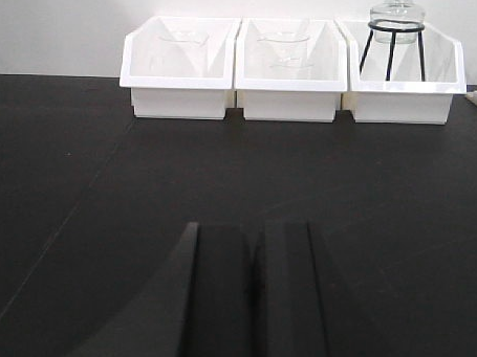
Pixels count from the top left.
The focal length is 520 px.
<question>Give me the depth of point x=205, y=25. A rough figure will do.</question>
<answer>About 83cm</answer>
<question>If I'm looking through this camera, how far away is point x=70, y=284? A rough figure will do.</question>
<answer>About 40cm</answer>
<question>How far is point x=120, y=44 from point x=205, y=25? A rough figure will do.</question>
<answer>About 16cm</answer>
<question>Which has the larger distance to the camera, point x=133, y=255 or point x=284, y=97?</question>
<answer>Point x=284, y=97</answer>
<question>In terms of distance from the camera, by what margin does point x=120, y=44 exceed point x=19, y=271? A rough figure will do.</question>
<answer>About 46cm</answer>
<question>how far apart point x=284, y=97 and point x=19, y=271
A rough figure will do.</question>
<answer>About 41cm</answer>
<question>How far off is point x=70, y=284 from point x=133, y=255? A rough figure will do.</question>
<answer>About 5cm</answer>
